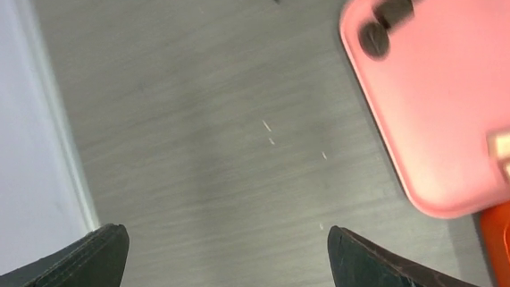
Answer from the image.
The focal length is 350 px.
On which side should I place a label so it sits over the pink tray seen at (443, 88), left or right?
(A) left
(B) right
(B)
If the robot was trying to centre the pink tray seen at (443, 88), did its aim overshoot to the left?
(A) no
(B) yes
(B)
